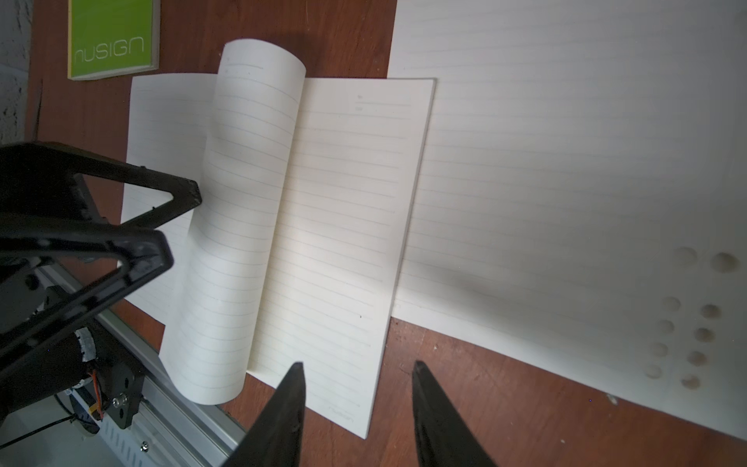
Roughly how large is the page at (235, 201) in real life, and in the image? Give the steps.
Real size ~ 21.0 cm
Endpoints: (195, 401), (267, 43)
Apparent size = sqrt((267 - 195)**2 + (401 - 43)**2) = 365 px
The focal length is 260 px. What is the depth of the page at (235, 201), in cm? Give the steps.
Depth = focal length * real size / apparent size = 260 * 21.0 / 365 = 15.0 cm
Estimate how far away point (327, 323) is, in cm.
17.6
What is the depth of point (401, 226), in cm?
15.3
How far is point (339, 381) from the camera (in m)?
0.175
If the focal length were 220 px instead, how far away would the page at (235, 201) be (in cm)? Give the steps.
Depth = focal length * real size / apparent size = 220 * 21.0 / 365 = 12.7 cm
